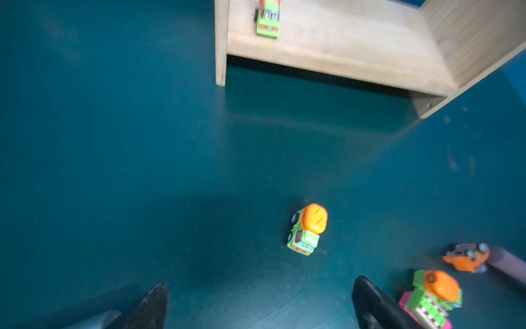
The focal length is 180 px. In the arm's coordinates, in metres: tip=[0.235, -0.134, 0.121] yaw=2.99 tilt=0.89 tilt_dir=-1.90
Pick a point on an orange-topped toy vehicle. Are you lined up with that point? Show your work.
Orange-topped toy vehicle: at (309, 220)
Where the gripper would land, going straight down: (234, 276)
Offset right in the image ≈ 0.076 m
Offset up in the image ≈ 0.052 m
Image right, in the arm's axes = (cos(yaw), sin(yaw)) = (cos(2.99), sin(2.99)) = (-0.989, 0.151)
Image up, in the arm's axes = (-sin(yaw), cos(yaw)) = (-0.151, -0.989)
Move = offset right × image right + offset up × image up = 0.076 × (-0.989, 0.151) + 0.052 × (-0.151, -0.989) = (-0.083, -0.040) m
Goal = tip + move = (0.235, -0.134) + (-0.083, -0.040) = (0.152, -0.174) m
Length of the move = √((-0.083)² + (-0.040)²) = 0.092 m
Lined up (within 0.02 m)? 0.092 ≥ 0.02, so no
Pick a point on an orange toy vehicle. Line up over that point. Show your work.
Orange toy vehicle: at (466, 256)
Where the gripper would land, going straight down: (234, 276)
Offset right in the image ≈ 0.302 m
Offset up in the image ≈ 0.018 m
Image right, in the arm's axes = (cos(yaw), sin(yaw)) = (cos(2.99), sin(2.99)) = (-0.989, 0.151)
Image up, in the arm's axes = (-sin(yaw), cos(yaw)) = (-0.151, -0.989)
Move = offset right × image right + offset up × image up = 0.302 × (-0.989, 0.151) + 0.018 × (-0.151, -0.989) = (-0.301, 0.028) m
Goal = tip + move = (0.235, -0.134) + (-0.301, 0.028) = (-0.066, -0.106) m
Length of the move = √((-0.301)² + 0.028²) = 0.302 m
Lined up to begin with (within 0.02 m)? 0.302 ≥ 0.02, so no
